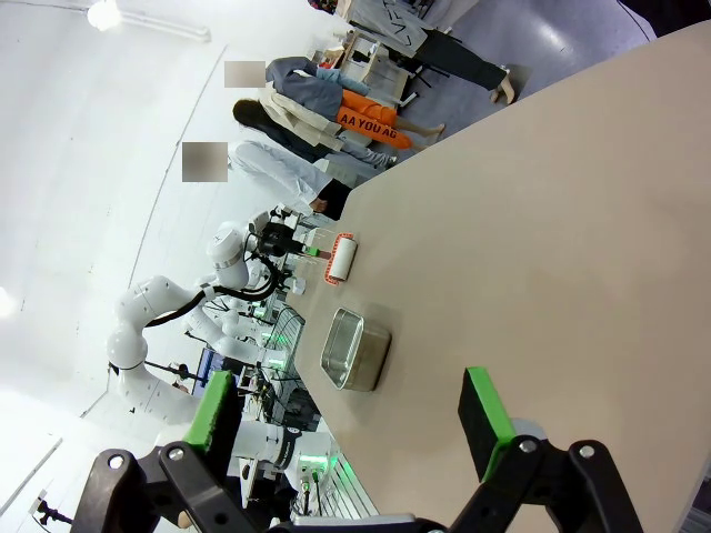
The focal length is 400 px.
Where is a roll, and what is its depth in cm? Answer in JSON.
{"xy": [347, 249], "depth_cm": 99.1}
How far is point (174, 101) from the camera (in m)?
3.74
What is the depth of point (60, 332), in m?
3.60
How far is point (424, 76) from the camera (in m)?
3.90
